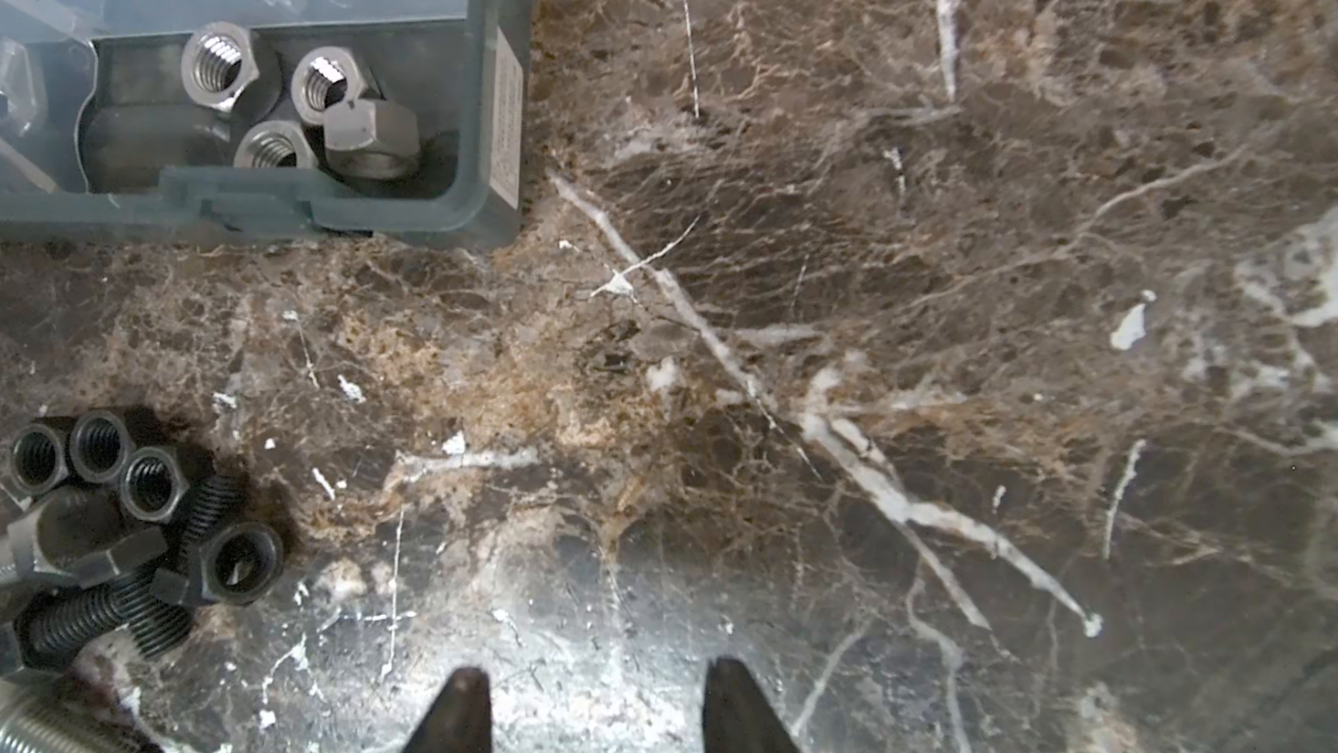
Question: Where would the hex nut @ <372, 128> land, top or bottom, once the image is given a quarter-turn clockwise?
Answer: Top.

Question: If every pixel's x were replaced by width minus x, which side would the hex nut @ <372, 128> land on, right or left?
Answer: Right.

